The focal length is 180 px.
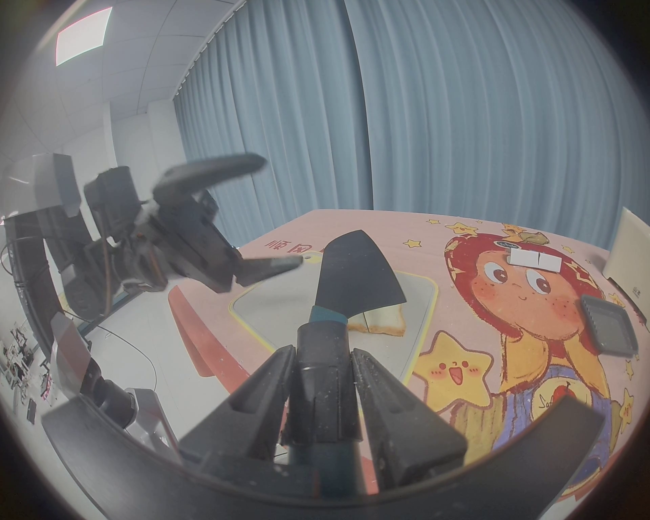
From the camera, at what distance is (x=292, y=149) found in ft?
3.957

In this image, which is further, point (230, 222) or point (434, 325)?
point (230, 222)

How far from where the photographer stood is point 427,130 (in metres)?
0.722

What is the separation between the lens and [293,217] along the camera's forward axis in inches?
60.53

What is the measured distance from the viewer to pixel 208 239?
12.8 cm

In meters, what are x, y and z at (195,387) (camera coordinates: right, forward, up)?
(-0.800, 0.781, -0.793)

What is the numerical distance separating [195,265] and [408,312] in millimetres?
218

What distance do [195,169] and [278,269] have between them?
105 mm

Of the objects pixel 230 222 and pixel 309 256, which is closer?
pixel 309 256

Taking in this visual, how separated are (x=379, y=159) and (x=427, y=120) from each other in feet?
1.153

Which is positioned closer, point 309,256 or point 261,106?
point 309,256

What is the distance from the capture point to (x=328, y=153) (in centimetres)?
104.0

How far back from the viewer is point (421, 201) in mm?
907

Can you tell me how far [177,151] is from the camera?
6.524 feet

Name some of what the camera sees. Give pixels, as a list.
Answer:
- toaster [635,252]

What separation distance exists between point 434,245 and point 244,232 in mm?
2226

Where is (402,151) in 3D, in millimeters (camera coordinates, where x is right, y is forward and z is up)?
(419, 808, 584)

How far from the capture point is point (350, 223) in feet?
1.622
